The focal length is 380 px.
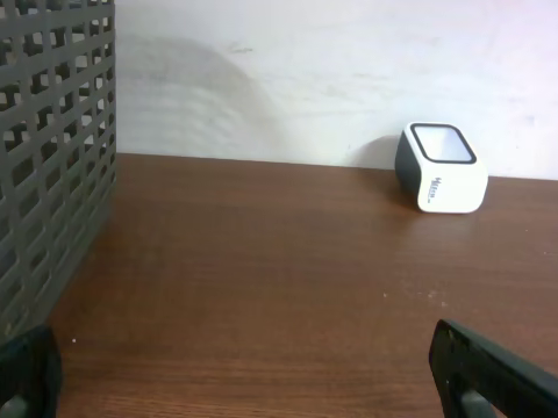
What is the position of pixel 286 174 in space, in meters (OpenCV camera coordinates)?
(0.011, -0.053, 0.589)

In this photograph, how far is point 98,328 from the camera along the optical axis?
29.8 centimetres

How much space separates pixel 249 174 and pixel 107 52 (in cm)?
27.7

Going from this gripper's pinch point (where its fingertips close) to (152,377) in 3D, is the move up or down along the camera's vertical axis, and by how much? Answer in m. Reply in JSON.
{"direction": "down", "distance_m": 0.089}

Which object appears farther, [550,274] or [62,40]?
[550,274]

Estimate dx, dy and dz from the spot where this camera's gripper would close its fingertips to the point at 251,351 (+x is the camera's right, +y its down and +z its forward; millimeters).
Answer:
(-13, 78, 201)

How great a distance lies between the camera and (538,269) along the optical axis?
42.8cm

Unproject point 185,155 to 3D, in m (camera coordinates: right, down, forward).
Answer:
(-0.158, -0.091, 0.626)

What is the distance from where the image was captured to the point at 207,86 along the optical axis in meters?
0.572

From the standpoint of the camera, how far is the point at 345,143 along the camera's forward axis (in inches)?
24.48

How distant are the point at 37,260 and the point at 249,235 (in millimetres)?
225

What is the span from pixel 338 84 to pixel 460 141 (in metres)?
0.190

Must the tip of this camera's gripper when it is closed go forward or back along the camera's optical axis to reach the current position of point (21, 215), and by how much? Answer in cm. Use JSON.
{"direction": "forward", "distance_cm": 12.9}

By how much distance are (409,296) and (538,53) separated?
0.434 m

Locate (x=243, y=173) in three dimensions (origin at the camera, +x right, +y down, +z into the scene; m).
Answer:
(-0.055, -0.054, 0.576)

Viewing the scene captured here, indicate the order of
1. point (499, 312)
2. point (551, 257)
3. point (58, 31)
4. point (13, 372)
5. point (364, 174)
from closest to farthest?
point (13, 372) → point (58, 31) → point (499, 312) → point (551, 257) → point (364, 174)

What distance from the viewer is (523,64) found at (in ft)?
1.867

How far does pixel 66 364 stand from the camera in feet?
0.874

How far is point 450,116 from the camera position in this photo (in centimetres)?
60.5

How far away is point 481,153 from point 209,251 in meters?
0.483

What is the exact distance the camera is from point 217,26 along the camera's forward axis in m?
0.531

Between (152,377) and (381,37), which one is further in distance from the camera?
(381,37)

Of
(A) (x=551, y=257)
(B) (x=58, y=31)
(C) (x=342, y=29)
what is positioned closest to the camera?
(B) (x=58, y=31)

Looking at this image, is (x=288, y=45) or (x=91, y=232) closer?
(x=91, y=232)

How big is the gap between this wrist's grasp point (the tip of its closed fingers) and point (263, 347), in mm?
219

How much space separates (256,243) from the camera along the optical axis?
423mm

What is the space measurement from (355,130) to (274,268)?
12.46 inches
